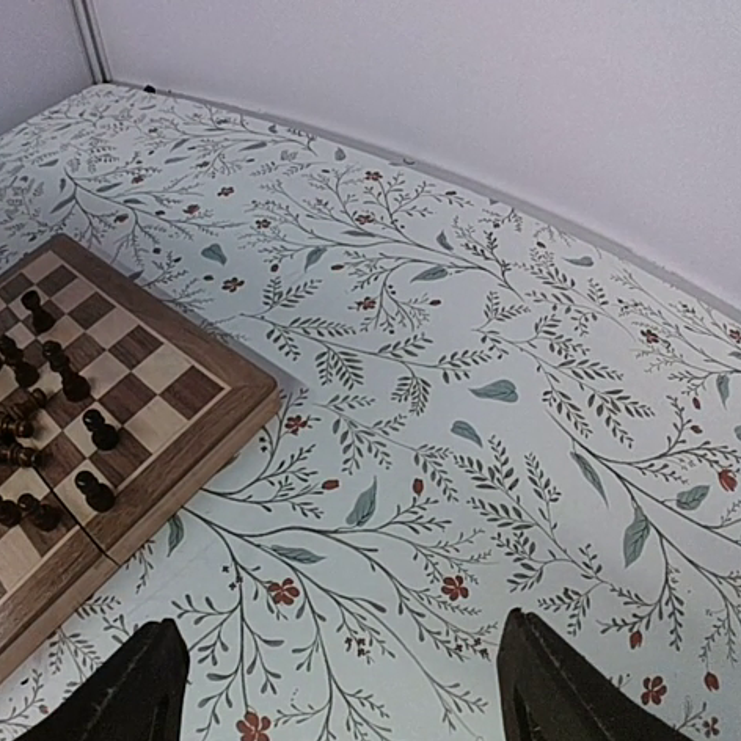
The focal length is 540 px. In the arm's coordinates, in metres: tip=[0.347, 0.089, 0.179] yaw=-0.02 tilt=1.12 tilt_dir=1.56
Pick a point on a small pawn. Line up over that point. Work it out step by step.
Small pawn: at (104, 432)
Where the gripper would land: (350, 701)
Gap right in the picture: about -0.138 m
Gap up in the picture: about 0.139 m
Picture right, in the arm's axes = (cos(yaw), sin(yaw)) = (cos(-0.02), sin(-0.02)) = (1.000, -0.020)
Picture up, in the arm's axes = (-sin(yaw), cos(yaw)) = (0.020, 1.000)
Move = gap right * picture right + gap up * picture up = -0.138 * (1.000, -0.020) + 0.139 * (0.020, 1.000) = (-0.135, 0.142) m
Target = tip + move = (0.347, 0.089) + (-0.135, 0.142) = (0.212, 0.231) m
Length of the move = sqrt((-0.135)^2 + 0.142^2) = 0.196 m
Already lined up (within 0.02 m)? 0.196 >= 0.02, so no
